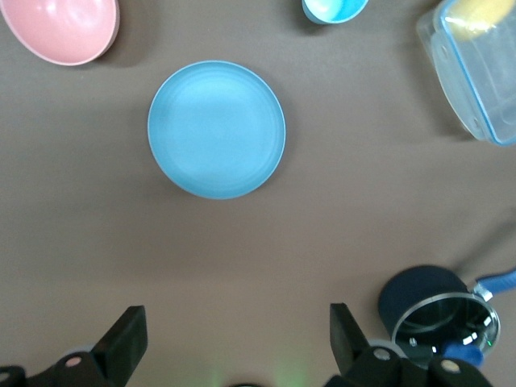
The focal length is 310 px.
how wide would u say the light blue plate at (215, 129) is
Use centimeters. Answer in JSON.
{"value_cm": 20.0}
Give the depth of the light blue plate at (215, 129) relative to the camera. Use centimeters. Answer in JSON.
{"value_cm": 46.6}
